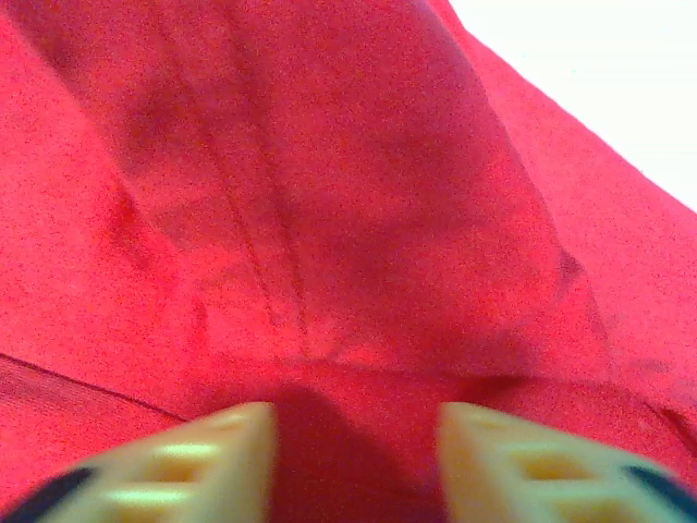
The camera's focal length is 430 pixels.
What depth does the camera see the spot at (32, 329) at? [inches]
4.0

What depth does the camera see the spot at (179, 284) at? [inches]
4.4

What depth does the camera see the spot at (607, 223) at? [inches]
6.1

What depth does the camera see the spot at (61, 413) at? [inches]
3.7

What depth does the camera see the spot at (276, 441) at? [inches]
4.0

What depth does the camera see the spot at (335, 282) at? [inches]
4.4

